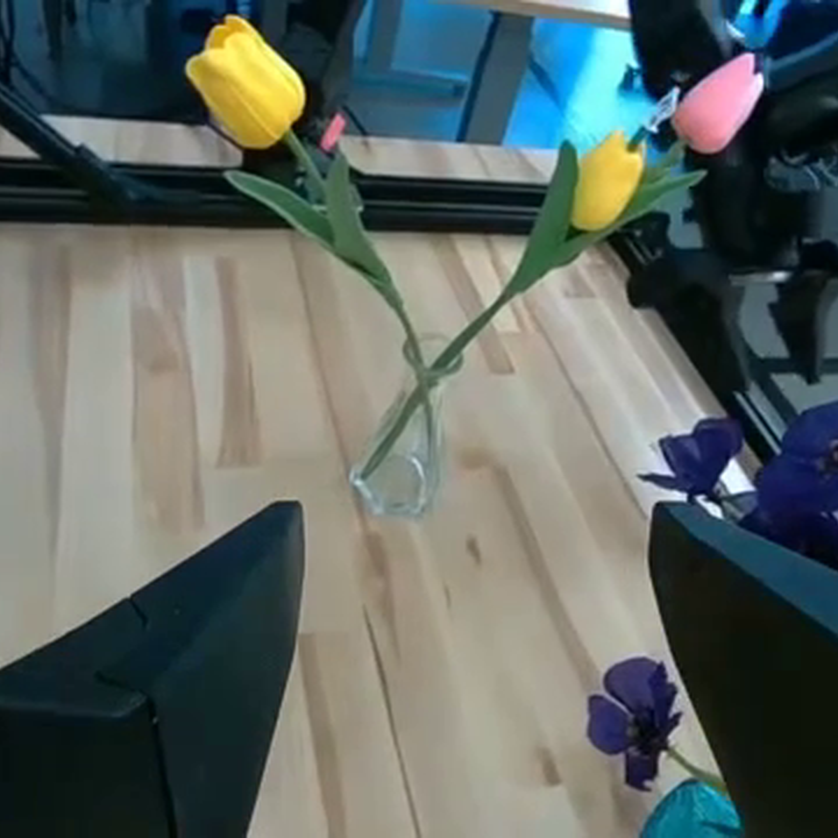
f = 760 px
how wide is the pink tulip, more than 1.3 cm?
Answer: Yes
